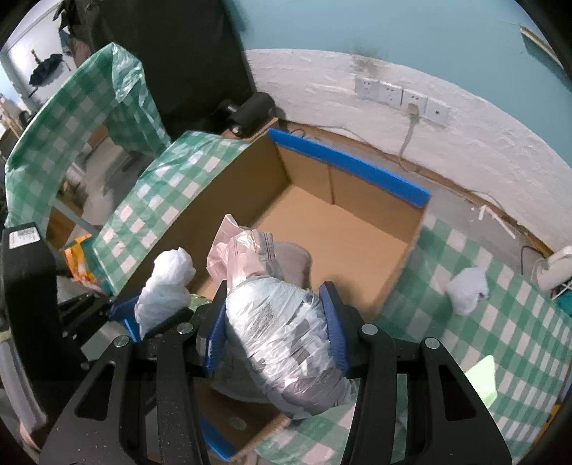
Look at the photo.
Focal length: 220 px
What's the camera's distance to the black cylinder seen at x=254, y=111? 32.2 in
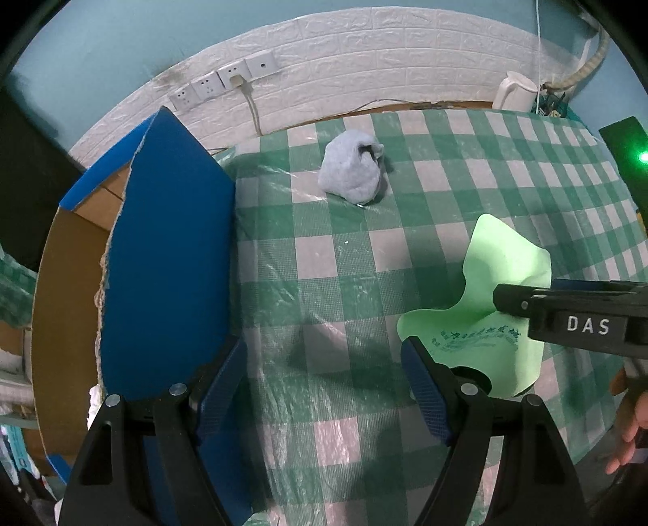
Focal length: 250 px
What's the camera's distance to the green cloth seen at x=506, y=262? 6.9 in
